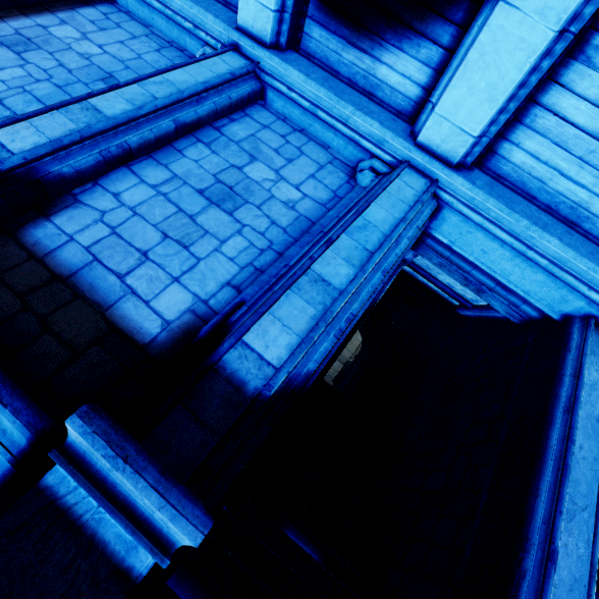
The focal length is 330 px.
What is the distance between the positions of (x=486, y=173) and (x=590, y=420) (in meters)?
3.17

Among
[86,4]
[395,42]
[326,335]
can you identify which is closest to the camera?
[326,335]

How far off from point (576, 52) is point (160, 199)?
459cm

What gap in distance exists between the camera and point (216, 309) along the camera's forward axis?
3.08 metres

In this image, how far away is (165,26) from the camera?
5.19 meters

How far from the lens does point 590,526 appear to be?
2.86 m

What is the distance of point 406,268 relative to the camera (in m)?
8.27

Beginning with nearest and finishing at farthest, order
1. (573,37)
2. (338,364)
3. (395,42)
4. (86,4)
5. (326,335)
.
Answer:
(326,335), (573,37), (395,42), (86,4), (338,364)

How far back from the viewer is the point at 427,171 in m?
4.42

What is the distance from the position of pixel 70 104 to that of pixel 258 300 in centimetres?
294

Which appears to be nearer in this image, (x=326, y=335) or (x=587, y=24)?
(x=326, y=335)

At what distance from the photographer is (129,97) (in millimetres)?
3733

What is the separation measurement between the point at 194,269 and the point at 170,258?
26 cm

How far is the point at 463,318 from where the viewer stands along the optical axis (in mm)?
8090

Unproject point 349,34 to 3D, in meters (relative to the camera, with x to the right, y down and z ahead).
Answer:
(0.67, -3.58, 4.50)

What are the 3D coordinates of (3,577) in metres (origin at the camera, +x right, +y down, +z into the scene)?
(-1.39, 1.30, 1.46)

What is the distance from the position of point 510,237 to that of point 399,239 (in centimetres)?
155

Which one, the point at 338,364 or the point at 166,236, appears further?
the point at 338,364

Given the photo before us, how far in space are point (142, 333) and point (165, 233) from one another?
1137 millimetres

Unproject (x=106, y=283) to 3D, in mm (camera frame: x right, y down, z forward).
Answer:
(-1764, -142, 2928)

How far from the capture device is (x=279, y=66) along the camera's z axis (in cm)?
471

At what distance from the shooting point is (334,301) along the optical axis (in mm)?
3000

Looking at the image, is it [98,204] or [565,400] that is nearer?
[98,204]
